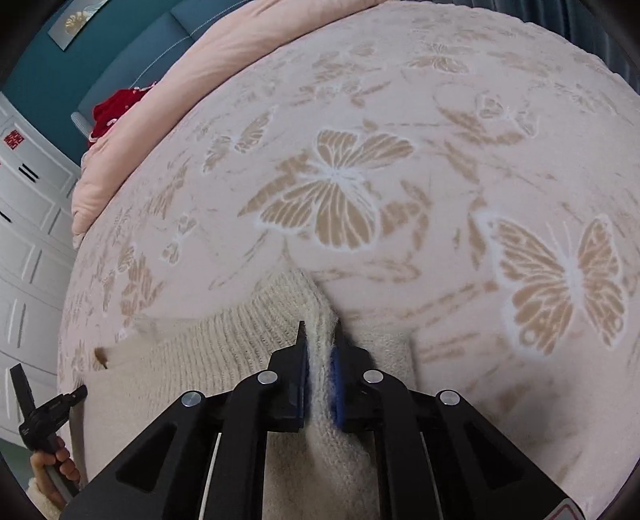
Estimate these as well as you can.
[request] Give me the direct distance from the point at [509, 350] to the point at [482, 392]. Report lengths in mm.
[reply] That's roughly 24 millimetres.
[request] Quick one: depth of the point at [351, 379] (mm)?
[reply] It's roughly 78 millimetres from the lens.
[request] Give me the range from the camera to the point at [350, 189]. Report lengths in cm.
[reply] Approximately 16.8 centimetres.
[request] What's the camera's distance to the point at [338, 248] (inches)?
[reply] About 5.9 inches.
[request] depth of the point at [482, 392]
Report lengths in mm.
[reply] 85 millimetres, roughly.
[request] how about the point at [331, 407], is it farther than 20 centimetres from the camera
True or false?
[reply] False
